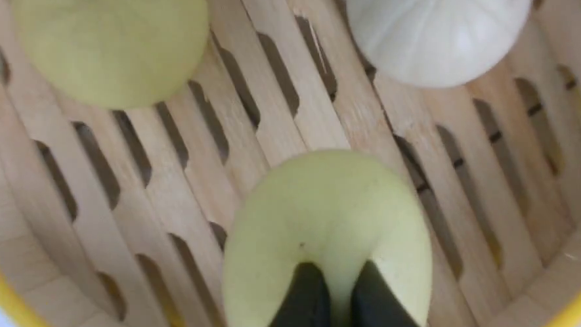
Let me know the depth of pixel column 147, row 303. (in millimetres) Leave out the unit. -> 210
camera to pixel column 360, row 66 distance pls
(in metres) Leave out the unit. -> 0.201
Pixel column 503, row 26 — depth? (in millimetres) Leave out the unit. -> 157
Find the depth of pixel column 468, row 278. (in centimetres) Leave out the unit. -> 20.0
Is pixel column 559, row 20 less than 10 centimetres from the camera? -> No
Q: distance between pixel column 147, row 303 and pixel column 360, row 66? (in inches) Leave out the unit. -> 4.3
